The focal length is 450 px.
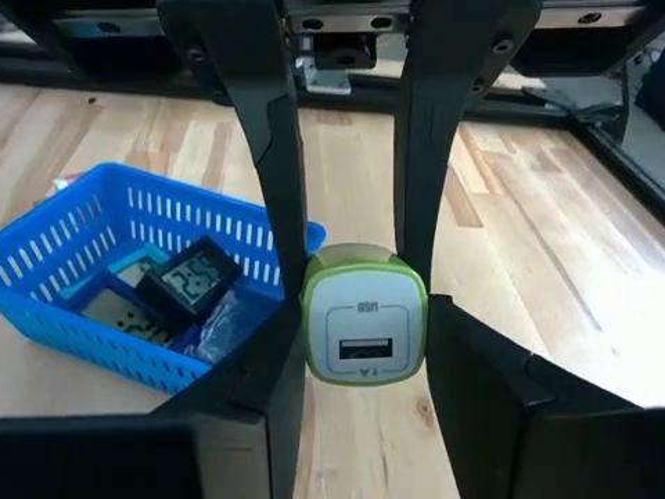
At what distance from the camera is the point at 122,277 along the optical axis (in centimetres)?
26.9

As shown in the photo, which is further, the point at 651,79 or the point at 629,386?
the point at 651,79

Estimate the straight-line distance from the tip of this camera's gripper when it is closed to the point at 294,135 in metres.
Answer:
0.051

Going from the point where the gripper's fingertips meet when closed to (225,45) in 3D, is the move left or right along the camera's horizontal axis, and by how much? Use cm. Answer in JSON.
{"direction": "left", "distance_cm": 3.6}

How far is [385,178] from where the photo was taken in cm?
42.1

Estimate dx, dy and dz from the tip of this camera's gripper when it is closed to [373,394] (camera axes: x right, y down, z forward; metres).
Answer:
(0.012, 0.063, 0.142)

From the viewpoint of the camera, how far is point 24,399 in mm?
223

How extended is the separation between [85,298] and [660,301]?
391 mm

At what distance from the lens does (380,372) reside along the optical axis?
4.25 inches

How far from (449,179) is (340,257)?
351 millimetres

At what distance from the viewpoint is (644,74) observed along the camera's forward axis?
314.9 centimetres

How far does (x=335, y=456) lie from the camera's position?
22.2 cm

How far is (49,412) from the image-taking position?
22.0 centimetres

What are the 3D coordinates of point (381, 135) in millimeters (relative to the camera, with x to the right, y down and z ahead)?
(53, -123, 485)

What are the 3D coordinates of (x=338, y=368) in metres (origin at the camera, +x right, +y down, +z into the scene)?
(0.001, 0.028, 0.107)

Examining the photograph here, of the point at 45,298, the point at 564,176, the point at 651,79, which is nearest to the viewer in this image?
the point at 45,298

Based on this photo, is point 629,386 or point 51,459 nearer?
point 51,459

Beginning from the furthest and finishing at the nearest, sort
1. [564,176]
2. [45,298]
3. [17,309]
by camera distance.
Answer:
[564,176], [45,298], [17,309]

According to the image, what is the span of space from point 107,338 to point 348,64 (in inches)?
5.89

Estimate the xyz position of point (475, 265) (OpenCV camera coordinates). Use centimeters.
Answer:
(10.9, 1.2, 34.4)

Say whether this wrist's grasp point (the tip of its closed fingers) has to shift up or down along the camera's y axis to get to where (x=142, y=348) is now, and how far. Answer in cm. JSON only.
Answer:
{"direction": "down", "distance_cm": 2.4}

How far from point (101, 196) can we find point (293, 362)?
25.2 centimetres

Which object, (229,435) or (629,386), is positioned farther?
(629,386)

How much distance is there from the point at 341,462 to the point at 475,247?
0.677 ft

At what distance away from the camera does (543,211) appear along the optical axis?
0.413 meters

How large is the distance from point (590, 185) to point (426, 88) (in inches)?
16.72

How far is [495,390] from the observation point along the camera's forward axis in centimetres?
6.9
